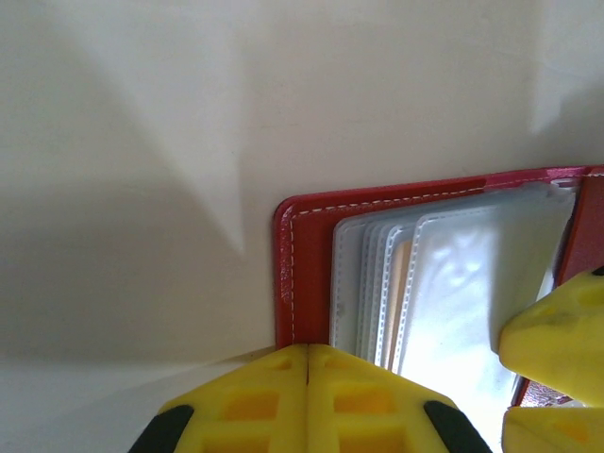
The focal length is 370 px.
the surface at column 80, row 382 camera distance	7 centimetres.
distant one of the surface at column 151, row 195, the surface at column 528, row 167	The surface at column 528, row 167.
foreground pick, the surface at column 401, row 411 vs the surface at column 481, row 226	The surface at column 401, row 411.
the surface at column 401, row 411–the surface at column 481, row 226 distance	5 centimetres.
closer: the surface at column 571, row 204 or the surface at column 363, row 133	The surface at column 363, row 133.
